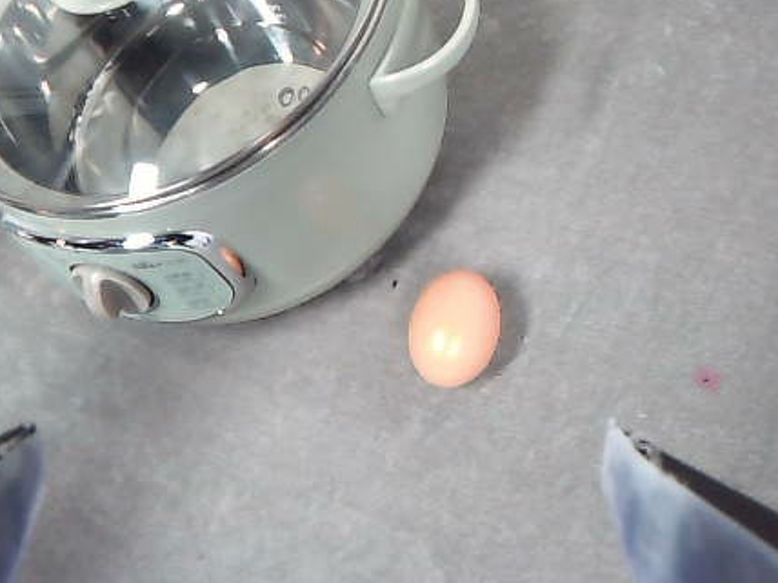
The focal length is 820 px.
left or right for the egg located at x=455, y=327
right
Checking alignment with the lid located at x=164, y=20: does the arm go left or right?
left
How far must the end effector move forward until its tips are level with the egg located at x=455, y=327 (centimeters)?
22.9
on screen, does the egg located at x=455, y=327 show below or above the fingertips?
above
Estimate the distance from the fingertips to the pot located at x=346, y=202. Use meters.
0.250
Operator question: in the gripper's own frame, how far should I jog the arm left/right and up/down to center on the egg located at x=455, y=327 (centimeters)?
5.3 to the right, 8.0 down
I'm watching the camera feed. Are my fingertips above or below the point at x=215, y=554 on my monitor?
above
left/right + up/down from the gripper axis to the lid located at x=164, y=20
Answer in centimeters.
10.0 to the left, 4.6 up
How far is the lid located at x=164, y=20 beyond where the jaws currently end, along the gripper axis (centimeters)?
37.8
